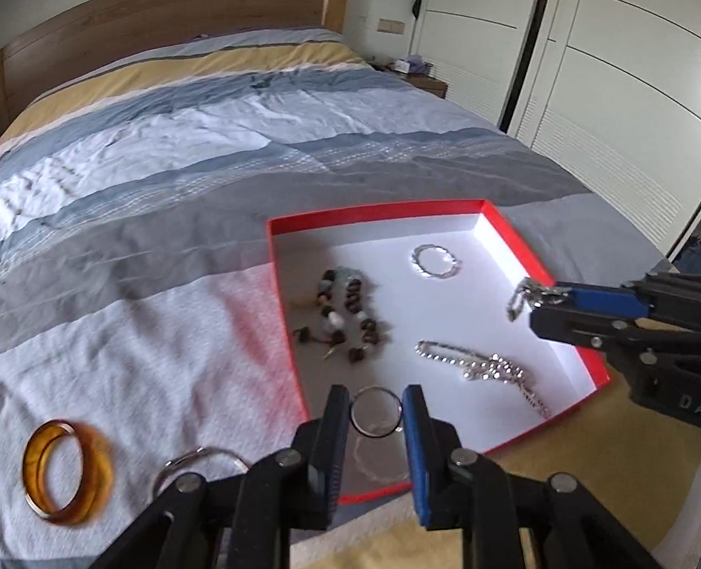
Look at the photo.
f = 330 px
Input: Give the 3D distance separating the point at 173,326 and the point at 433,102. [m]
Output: It's about 0.778 m.
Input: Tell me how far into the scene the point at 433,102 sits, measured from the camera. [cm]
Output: 72.7 cm, roughly.
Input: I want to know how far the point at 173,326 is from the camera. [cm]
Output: Depth: 21.9 cm.
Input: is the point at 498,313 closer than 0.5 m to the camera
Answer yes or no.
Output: Yes
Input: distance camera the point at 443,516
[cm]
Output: It's roughly 6.1 cm from the lens.
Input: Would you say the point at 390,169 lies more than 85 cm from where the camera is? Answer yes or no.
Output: No
